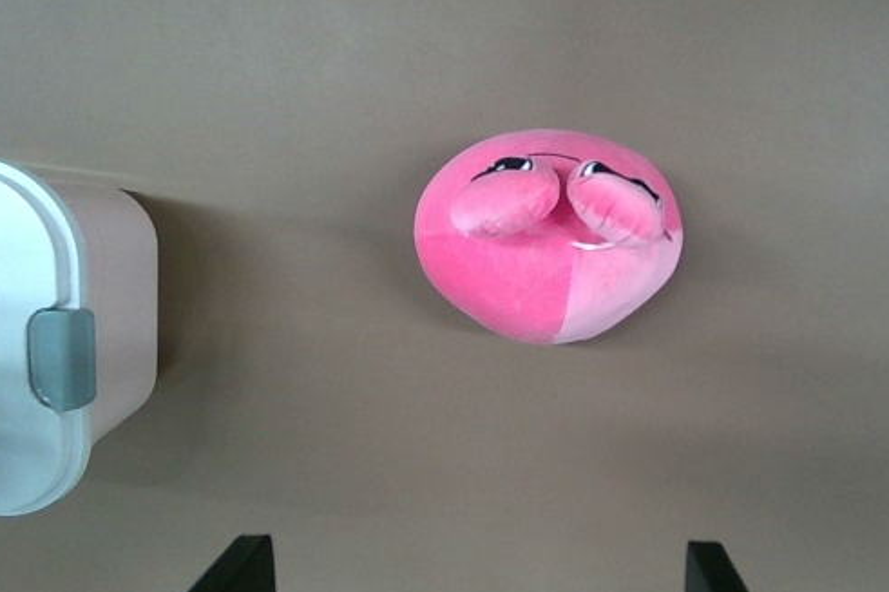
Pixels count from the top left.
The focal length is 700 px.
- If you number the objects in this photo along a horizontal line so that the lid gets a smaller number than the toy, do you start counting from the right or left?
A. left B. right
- A
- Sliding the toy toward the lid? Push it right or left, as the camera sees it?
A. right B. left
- B
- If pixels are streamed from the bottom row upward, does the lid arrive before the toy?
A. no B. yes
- B
